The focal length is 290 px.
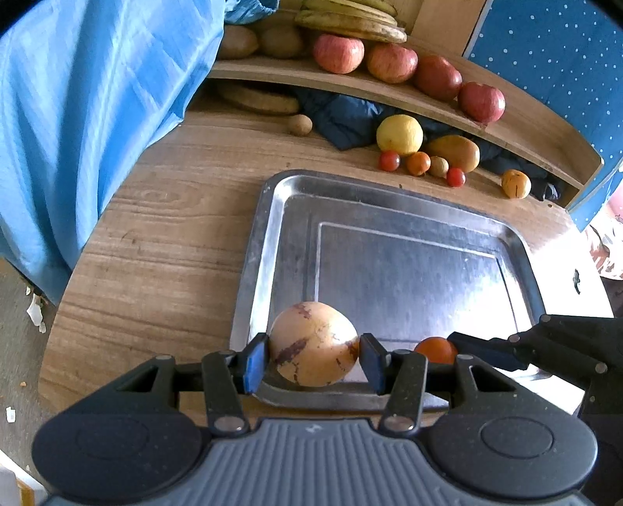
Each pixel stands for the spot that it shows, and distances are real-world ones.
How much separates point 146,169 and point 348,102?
0.763 ft

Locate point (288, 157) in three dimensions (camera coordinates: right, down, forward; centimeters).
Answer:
(-2.7, -11.6, 28.4)

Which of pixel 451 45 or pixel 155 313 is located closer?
pixel 155 313

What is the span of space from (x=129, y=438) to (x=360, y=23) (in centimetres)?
37.0

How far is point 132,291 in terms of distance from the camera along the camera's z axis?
0.178 metres

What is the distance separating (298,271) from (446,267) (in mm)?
136

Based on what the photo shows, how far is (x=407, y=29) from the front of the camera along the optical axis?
286 mm

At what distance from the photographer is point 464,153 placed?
0.299m

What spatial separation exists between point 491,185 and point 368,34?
0.262m

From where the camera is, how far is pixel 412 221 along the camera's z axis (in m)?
0.265

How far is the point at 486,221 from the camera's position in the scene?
27.6 centimetres

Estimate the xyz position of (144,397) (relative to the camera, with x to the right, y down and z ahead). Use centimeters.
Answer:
(-4.6, 3.5, 6.3)

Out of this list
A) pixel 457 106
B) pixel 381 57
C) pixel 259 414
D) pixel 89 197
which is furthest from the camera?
pixel 457 106

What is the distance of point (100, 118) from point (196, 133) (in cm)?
14.0

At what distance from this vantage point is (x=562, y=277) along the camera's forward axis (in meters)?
0.277

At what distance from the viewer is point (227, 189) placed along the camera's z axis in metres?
0.245

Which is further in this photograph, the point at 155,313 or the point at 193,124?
the point at 193,124

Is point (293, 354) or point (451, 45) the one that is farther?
point (451, 45)

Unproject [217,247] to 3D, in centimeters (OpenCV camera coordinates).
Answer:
(-7.4, -1.6, 21.1)

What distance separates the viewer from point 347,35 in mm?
250

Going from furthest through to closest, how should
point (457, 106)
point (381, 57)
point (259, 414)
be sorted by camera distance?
point (457, 106) → point (381, 57) → point (259, 414)

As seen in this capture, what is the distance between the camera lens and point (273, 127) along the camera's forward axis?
312 millimetres

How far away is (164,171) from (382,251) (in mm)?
219
